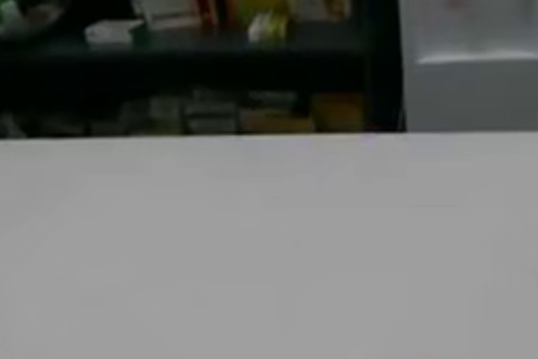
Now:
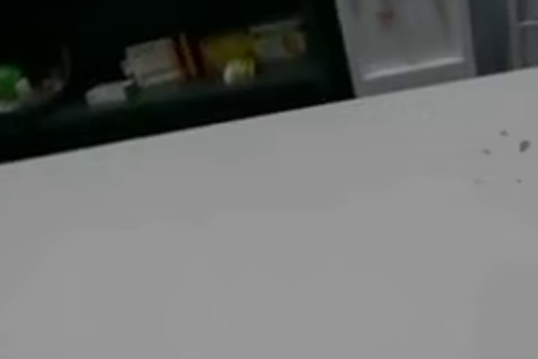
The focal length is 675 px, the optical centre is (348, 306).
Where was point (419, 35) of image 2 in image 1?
[494, 19]
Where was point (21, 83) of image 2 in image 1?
[8, 5]
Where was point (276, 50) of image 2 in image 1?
[315, 10]
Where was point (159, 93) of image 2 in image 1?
[170, 41]
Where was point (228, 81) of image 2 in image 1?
[253, 38]
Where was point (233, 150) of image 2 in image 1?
[219, 198]
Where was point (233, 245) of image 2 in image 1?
out of view
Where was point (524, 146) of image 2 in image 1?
out of view
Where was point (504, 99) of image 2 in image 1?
out of view
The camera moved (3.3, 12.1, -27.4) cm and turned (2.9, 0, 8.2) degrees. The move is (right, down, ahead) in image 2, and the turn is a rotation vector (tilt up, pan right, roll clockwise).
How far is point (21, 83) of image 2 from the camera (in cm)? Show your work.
Match in image 1: (8, 5)
Lens distortion: small
Corrected for the turn = (8, 5) rotated by (-2.9, 0, -8.2) degrees = (-22, 95)
Parallax in x = -22 - 21 = -43 px
Pixels from centre = -22 - 348 = -370 px
Depth = (focal length × move right - pixels from centre × move ahead) / parallax = (675 × 3.3 - (-370) × (-27.4)) / (-43) = (2227.5 - 10138) / (-43) = -7910.5 / (-43) = 184.0 cm
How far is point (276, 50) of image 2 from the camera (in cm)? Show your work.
Match in image 1: (315, 10)
Lens distortion: small
Corrected for the turn = (315, 10) rotated by (-2.9, 0, -8.2) degrees = (277, 57)
Parallax in y = 57 - 50 = 7 px, too small to triangulate
Estimated depth ≈ 185.4 cm
